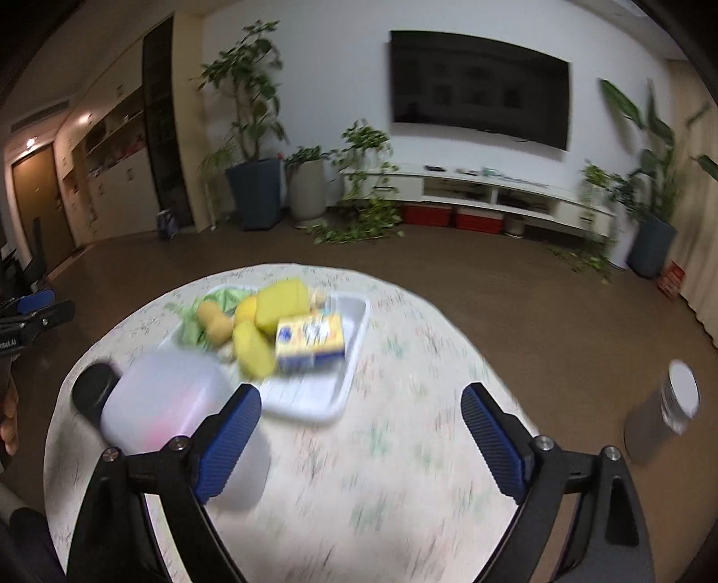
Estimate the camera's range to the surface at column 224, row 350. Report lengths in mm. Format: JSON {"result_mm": 323}
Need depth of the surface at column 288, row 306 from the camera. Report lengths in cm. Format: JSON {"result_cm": 31.6}
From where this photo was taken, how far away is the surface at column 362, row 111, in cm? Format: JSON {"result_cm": 157.5}
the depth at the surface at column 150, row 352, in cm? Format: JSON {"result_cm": 17.9}
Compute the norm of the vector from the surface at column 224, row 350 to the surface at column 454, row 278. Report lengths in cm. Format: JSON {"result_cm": 121.3}
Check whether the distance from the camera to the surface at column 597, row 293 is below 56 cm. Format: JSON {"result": false}
